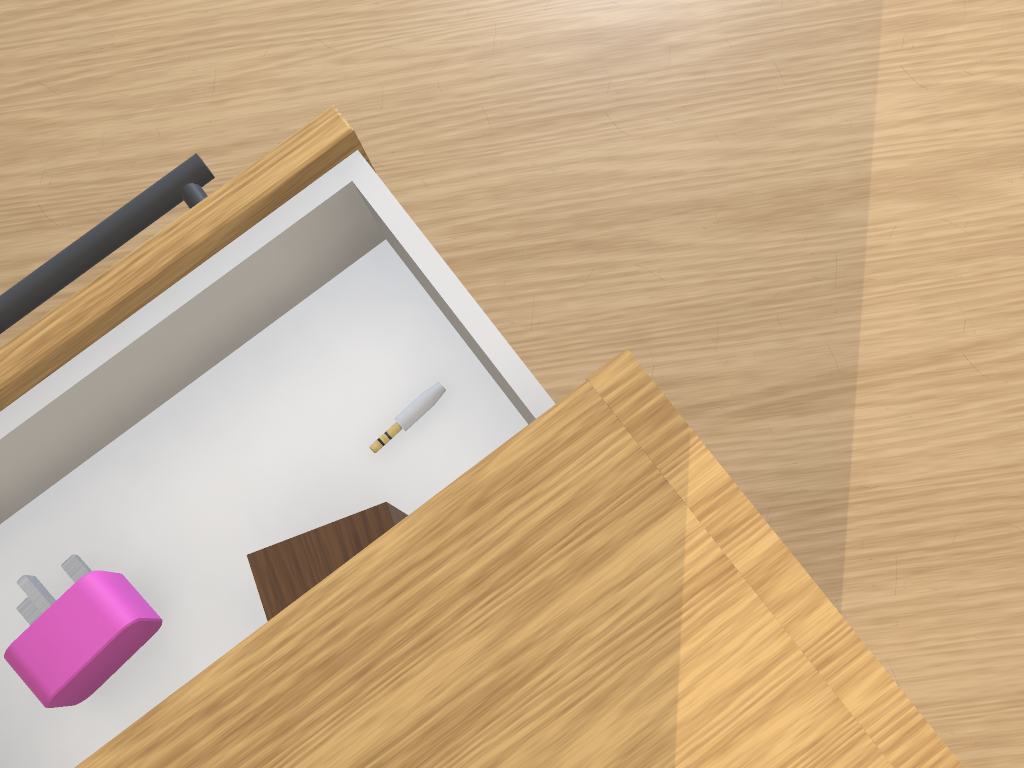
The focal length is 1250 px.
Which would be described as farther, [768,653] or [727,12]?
[727,12]

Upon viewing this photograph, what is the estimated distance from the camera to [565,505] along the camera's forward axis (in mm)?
364

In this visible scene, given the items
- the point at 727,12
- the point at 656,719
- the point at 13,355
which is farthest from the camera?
the point at 727,12

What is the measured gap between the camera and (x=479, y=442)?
465 millimetres

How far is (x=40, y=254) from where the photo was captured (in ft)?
2.725

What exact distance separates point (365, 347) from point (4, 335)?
0.443 m

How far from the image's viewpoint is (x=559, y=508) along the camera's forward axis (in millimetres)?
364

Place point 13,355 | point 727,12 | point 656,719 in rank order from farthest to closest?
point 727,12 > point 13,355 > point 656,719

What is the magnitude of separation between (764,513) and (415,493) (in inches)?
13.74

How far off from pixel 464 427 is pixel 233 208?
0.119m

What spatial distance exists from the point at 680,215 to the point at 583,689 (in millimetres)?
493

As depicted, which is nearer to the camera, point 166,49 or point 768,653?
point 768,653

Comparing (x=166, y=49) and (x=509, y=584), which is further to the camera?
(x=166, y=49)

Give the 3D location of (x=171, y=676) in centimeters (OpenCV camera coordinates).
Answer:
(-12.5, 10.7, 45.7)

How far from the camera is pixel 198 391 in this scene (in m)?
0.479

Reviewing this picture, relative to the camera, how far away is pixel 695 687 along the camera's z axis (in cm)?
35.0

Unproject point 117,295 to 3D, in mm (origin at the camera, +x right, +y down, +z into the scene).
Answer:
(-129, -29, 408)

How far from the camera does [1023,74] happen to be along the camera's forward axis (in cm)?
79.8

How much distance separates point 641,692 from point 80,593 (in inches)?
7.99

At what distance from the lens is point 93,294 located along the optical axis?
409mm

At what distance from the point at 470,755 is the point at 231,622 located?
0.467 ft

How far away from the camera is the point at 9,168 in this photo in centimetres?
84.6

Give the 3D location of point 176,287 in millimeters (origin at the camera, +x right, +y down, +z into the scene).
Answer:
(-113, -33, 422)
